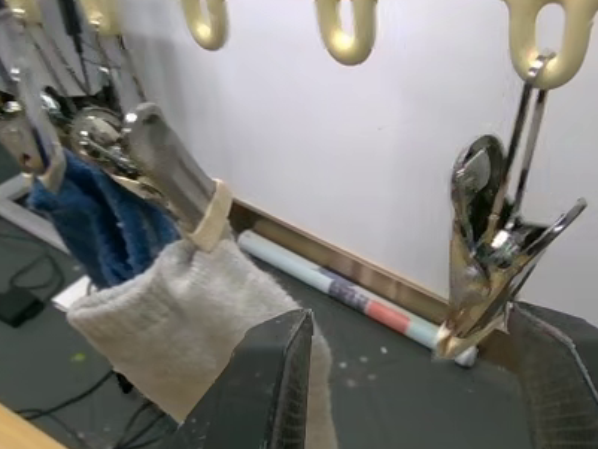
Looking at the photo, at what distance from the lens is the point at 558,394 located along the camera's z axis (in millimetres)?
75

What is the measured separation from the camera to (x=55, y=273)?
1366 millimetres

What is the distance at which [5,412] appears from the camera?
1.119 feet

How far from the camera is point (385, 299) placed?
1.272m

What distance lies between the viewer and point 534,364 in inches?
3.37

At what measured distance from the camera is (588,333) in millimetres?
78
